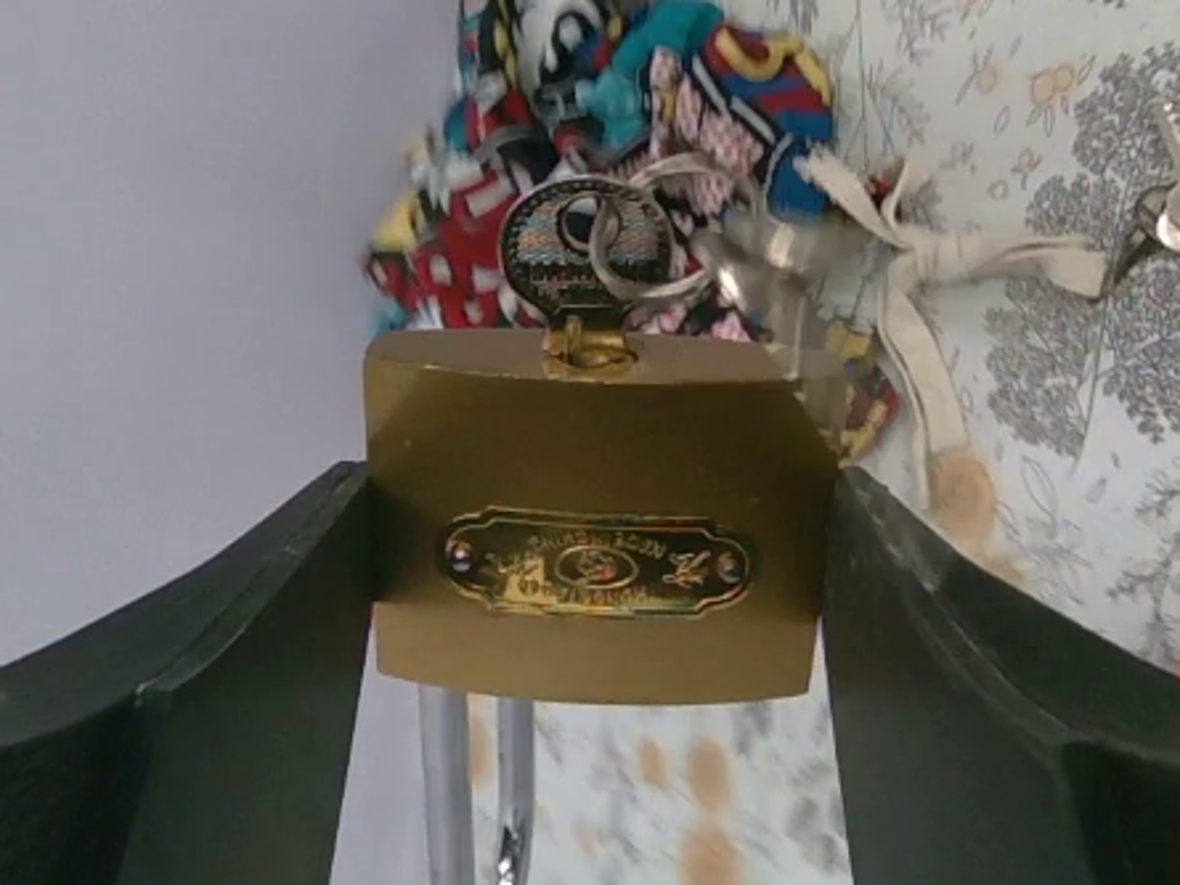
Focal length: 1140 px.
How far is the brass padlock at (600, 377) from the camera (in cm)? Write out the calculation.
Real size ≈ 6.4 cm
Edges: (600, 181), (600, 700)
Size in the image = 700 - 181 = 519 px
Distance from the camera = focal length · real size / size in the image = 1140 · 6.4 / 519 = 14.1 cm
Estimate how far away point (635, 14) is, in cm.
53.2
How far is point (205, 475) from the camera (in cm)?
62.3
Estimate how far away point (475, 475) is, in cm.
13.4
